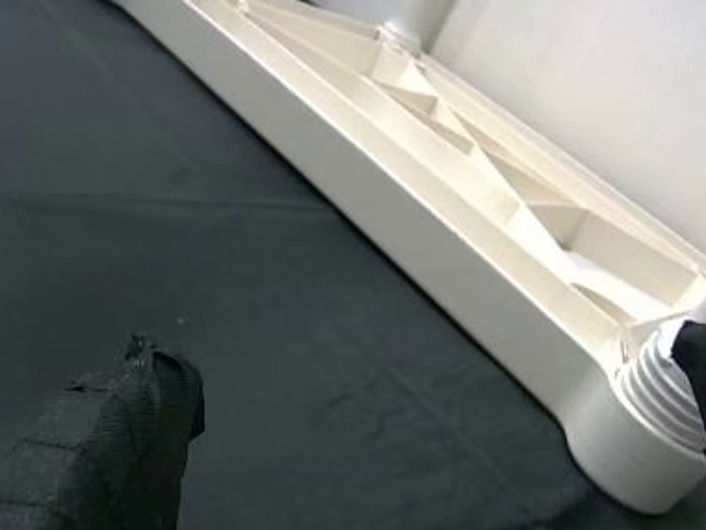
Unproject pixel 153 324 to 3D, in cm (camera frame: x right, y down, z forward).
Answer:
(-7.0, 2.1, 27.0)

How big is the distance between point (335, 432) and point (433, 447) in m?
0.043

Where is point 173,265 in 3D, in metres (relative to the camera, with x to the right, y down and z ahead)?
(-0.072, 0.000, 0.309)

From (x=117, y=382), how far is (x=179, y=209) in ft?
0.897

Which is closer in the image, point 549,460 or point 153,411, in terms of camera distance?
point 153,411

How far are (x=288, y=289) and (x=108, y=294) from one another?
0.087 m

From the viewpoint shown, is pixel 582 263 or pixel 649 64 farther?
pixel 649 64

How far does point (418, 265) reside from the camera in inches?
15.67

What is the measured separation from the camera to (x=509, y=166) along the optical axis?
0.577 meters

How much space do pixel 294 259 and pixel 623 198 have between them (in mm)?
440

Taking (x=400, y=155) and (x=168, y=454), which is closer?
(x=168, y=454)

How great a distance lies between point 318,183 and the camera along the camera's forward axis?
445 mm

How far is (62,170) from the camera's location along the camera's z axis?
0.331 m

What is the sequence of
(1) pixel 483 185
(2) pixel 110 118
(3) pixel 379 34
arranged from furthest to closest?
1. (3) pixel 379 34
2. (1) pixel 483 185
3. (2) pixel 110 118

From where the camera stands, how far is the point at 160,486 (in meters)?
0.088

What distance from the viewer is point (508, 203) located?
49.9cm

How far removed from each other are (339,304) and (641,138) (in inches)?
18.70

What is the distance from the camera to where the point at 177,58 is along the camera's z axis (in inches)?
20.82

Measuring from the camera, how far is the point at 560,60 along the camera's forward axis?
757 millimetres

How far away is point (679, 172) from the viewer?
68.1 centimetres

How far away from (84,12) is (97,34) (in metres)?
0.034

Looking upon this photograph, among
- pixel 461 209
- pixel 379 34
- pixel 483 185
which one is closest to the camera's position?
pixel 461 209

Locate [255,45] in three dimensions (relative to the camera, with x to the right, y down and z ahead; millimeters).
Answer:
(-68, -156, 542)
